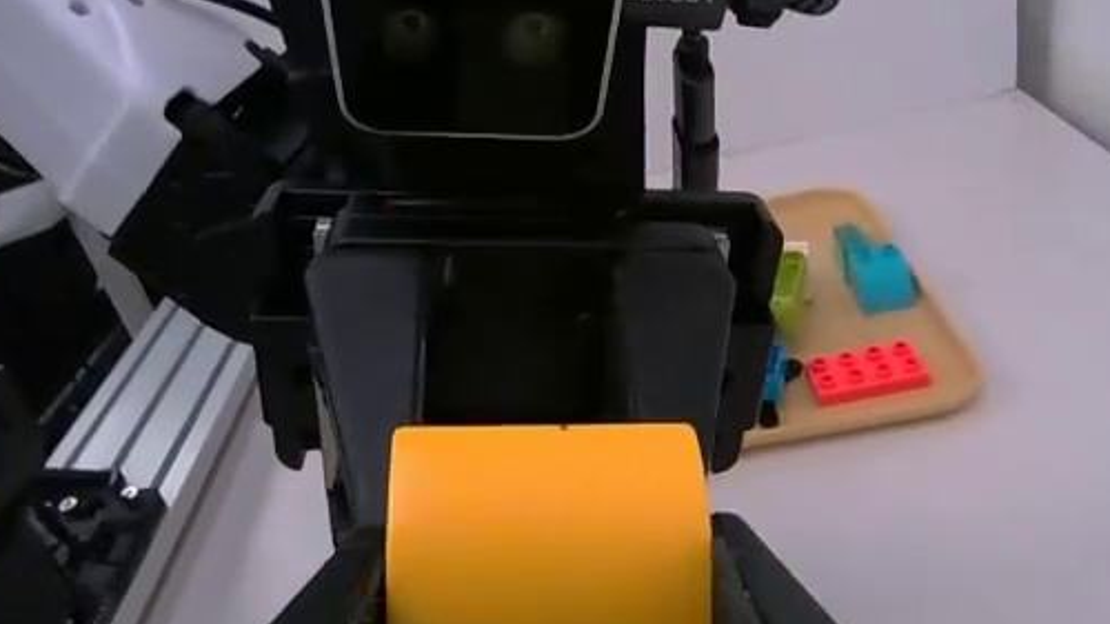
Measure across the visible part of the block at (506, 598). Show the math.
Physical size ≈ 3.1 cm
Edge pixels: (387, 598), (713, 598)
Size in the image = 713 - 387 = 326 px
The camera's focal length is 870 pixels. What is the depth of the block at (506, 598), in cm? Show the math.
Distance from the camera = focal length * physical size / size in the image = 870 * 3.1 / 326 = 8.3 cm
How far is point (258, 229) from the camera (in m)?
0.161
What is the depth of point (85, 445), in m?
0.596
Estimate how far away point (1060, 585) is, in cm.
37.8
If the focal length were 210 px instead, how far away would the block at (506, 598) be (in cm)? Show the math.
Distance from the camera = focal length * physical size / size in the image = 210 * 3.1 / 326 = 2.0 cm
